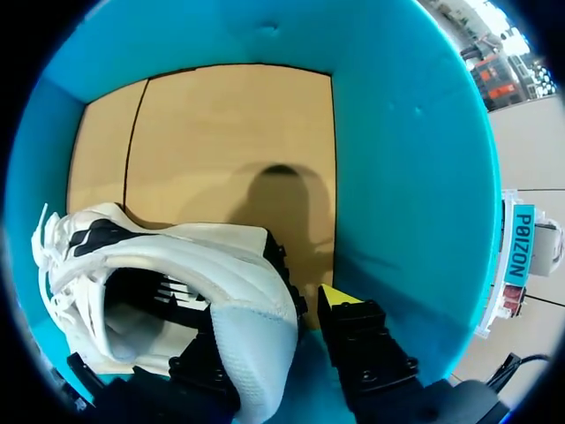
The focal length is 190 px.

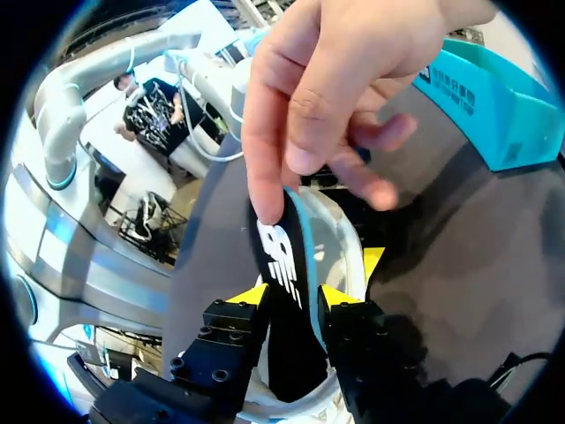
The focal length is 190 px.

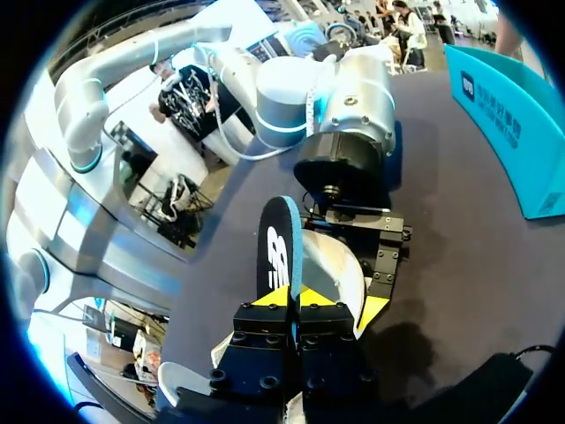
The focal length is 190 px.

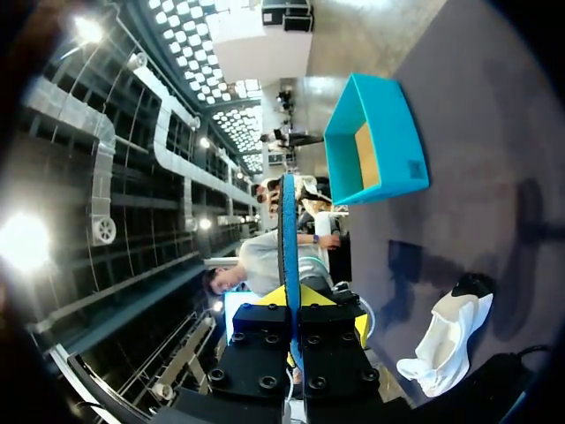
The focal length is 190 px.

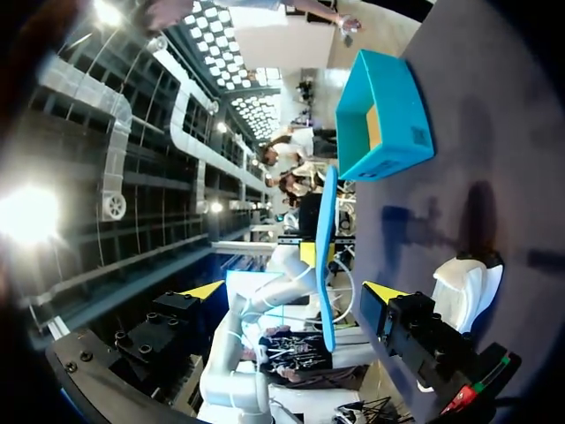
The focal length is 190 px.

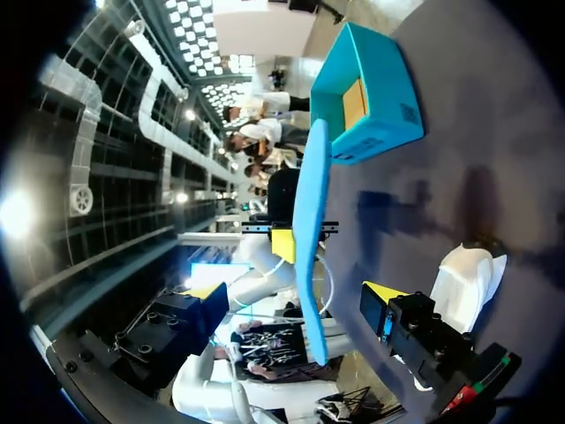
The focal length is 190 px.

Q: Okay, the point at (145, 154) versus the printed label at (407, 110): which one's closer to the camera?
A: The printed label at (407, 110).
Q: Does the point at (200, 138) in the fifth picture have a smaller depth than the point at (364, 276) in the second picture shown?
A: Nope.
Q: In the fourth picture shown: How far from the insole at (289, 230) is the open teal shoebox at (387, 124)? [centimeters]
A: About 38.1 cm.
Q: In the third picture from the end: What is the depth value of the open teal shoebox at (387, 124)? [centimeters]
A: About 33.3 cm.
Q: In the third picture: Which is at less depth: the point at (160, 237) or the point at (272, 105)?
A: The point at (272, 105).
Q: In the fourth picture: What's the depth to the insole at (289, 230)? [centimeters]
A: About 9.0 cm.
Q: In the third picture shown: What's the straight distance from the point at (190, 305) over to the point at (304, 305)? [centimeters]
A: About 34.0 cm.
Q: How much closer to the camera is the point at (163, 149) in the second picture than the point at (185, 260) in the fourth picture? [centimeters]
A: 403.3 cm.
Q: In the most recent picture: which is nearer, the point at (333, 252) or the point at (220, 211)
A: The point at (333, 252).
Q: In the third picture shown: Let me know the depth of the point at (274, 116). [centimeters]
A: About 25.4 cm.
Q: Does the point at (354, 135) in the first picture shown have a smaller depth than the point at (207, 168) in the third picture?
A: Yep.
